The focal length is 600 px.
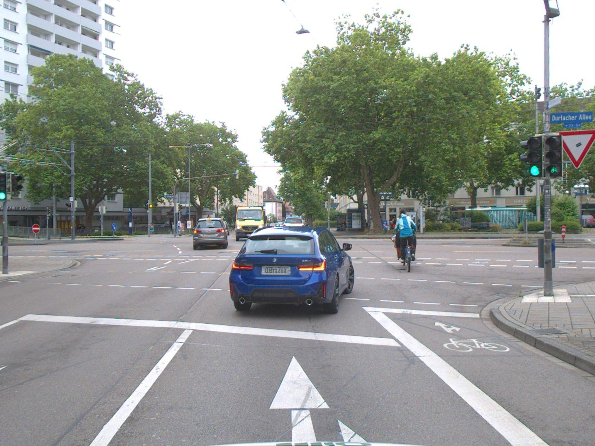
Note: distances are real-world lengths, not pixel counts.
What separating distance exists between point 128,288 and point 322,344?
8.01 meters

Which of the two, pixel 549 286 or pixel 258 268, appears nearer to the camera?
pixel 258 268

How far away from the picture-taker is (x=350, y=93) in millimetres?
52235

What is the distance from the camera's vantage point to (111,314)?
1038 centimetres

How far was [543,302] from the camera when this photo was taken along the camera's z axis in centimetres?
1119

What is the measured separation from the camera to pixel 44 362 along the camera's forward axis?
6806mm

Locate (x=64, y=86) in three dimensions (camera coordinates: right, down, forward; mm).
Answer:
(-28545, -15936, 73079)

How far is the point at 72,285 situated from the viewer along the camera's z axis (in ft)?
50.3

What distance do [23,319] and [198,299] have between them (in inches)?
131

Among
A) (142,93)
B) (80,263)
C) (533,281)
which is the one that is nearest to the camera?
(533,281)

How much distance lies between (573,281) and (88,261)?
1867 centimetres

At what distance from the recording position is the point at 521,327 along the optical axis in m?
8.27

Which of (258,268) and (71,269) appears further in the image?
(71,269)

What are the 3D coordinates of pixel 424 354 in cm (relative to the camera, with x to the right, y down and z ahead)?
(146, 143, 689)

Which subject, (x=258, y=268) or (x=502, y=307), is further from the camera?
(x=502, y=307)

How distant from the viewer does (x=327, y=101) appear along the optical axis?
175 feet

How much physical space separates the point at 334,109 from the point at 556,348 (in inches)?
1898

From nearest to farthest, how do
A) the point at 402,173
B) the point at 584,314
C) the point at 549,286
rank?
the point at 584,314 → the point at 549,286 → the point at 402,173

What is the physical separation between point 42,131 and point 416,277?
67162 mm

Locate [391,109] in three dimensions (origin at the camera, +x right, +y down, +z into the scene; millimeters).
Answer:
(9430, -10921, 60553)

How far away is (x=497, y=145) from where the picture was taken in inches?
2980

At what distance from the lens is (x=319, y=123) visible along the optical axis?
5669 cm

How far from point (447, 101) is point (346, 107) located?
8.91 m
